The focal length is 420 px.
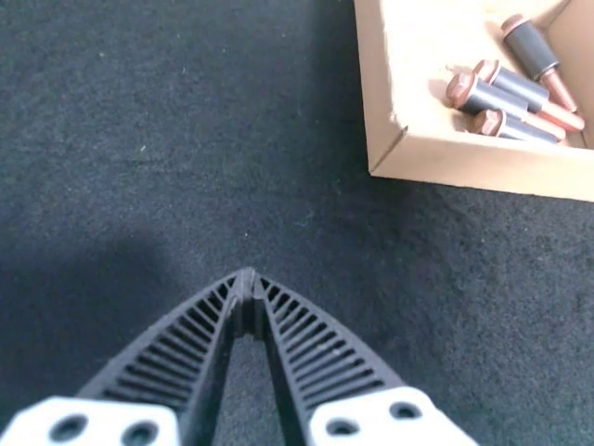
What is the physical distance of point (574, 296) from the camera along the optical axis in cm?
20.8

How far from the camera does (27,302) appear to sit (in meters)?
0.16

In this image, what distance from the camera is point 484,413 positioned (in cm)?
17.7

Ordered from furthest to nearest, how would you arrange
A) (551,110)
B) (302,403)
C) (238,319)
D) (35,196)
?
(551,110)
(35,196)
(238,319)
(302,403)

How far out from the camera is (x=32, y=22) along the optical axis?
22.5cm

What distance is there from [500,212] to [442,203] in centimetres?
3.3

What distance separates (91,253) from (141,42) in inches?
4.89

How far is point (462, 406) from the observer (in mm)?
177

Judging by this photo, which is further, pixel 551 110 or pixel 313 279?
pixel 551 110

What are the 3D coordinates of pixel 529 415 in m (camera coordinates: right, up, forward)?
(0.103, -0.086, 0.180)

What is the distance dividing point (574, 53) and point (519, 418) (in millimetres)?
236

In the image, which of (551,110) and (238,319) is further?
(551,110)

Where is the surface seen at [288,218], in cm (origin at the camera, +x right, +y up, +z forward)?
(0.0, -0.1, 19.7)

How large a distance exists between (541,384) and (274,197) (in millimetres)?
146

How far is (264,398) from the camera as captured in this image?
0.16m

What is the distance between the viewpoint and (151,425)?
0.07m

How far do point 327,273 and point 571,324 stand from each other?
4.75 inches

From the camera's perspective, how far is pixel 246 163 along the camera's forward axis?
0.680ft

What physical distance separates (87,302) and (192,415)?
0.11m

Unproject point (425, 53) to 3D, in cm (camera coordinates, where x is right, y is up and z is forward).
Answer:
(8.9, 10.5, 27.4)

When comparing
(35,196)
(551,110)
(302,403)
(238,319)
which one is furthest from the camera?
(551,110)

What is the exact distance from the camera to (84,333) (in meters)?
0.16

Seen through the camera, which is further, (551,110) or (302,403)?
(551,110)
